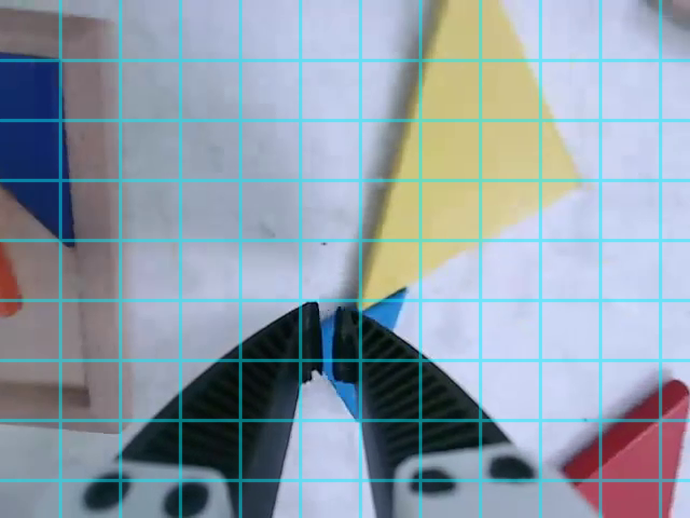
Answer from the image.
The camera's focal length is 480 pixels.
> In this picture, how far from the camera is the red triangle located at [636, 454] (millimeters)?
147 mm.
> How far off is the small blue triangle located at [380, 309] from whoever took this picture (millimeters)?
135 mm.
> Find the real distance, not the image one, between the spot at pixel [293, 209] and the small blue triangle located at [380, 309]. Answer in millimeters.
36 mm.
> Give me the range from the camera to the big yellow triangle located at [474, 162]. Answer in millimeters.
119 mm.
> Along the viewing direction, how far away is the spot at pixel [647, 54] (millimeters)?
116 mm.
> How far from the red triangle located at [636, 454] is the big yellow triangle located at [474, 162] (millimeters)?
104 mm.
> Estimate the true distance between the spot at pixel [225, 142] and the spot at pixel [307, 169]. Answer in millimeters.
22 mm.
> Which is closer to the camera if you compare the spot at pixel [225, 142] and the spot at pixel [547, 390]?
The spot at pixel [225, 142].
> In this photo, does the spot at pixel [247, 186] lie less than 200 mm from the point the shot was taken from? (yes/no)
Yes.
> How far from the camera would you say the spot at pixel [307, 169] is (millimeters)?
128 mm.
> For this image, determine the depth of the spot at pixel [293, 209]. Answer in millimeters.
132 mm.
